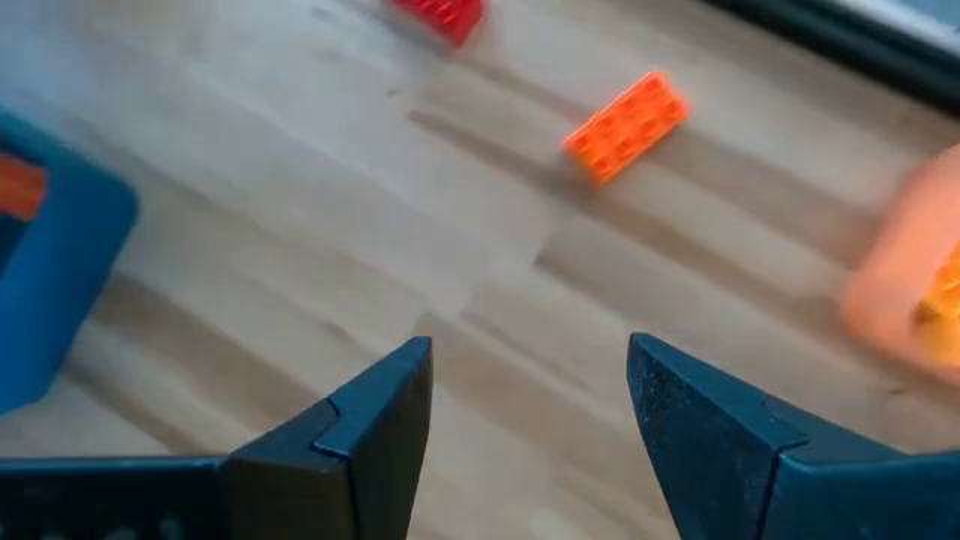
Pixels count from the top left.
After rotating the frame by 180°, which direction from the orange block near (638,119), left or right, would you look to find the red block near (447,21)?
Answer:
Right.
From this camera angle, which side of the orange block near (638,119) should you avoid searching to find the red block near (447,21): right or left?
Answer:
Right.
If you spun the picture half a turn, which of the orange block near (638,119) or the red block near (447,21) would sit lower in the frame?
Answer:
The red block.
